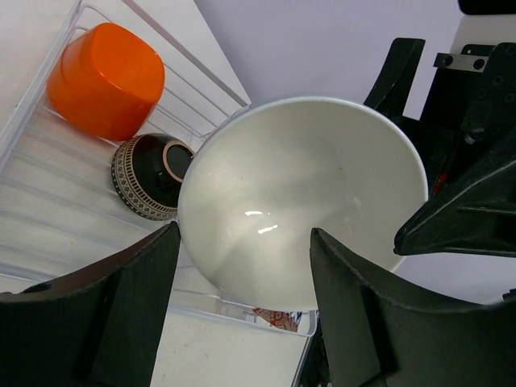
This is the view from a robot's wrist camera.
How much more forward travel do the fingers need to be level with the rack at <49, 201>? 117 millimeters
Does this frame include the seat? no
